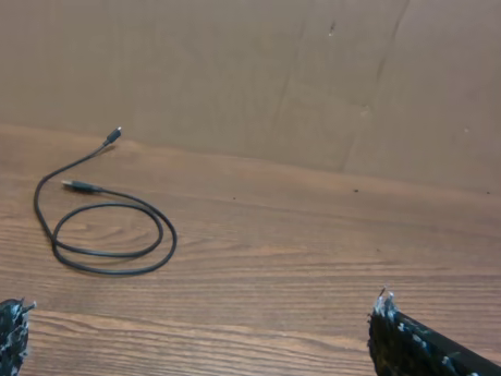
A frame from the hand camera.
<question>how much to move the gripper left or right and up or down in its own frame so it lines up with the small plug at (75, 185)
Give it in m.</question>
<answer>left 0.16 m, down 0.11 m</answer>
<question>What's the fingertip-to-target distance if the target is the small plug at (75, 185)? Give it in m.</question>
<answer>around 0.39 m</answer>
